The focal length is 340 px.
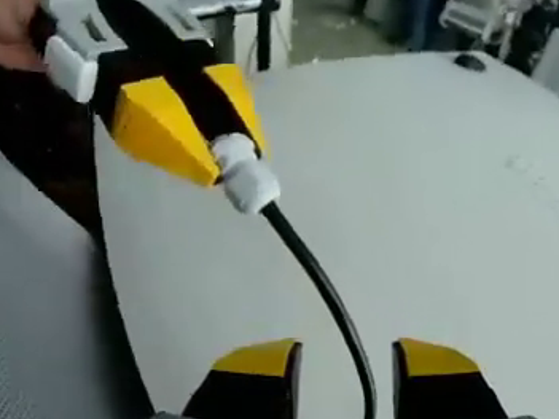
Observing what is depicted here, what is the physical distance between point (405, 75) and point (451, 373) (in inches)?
29.47

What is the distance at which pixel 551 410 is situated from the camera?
20.1 centimetres

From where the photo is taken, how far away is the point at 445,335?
27.6 centimetres

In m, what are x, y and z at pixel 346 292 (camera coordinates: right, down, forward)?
(0.062, 0.080, 0.313)

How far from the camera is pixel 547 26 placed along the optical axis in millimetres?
1575

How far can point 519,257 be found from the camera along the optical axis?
33.5cm

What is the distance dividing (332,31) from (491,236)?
350.9 cm

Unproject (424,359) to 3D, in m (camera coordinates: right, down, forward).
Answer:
(0.040, 0.045, 0.085)

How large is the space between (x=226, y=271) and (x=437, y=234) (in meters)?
0.239

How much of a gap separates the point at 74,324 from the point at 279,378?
0.905ft

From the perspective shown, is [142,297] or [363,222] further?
[363,222]

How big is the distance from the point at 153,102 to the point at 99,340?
0.260m

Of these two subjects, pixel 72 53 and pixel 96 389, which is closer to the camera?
pixel 72 53

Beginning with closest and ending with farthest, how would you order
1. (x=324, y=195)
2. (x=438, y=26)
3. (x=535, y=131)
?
(x=324, y=195), (x=535, y=131), (x=438, y=26)

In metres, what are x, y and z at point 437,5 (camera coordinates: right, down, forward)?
(1.389, -1.865, 2.425)

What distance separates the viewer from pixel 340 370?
0.258 metres

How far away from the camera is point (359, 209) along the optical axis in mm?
389

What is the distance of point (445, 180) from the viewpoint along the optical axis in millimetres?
432

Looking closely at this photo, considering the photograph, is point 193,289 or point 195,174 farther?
point 193,289

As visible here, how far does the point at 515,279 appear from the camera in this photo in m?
0.314

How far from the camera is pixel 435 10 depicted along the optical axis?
2.460m

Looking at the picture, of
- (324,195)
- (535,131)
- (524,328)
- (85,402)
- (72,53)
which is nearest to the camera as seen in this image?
(72,53)

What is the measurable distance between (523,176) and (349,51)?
9.222ft
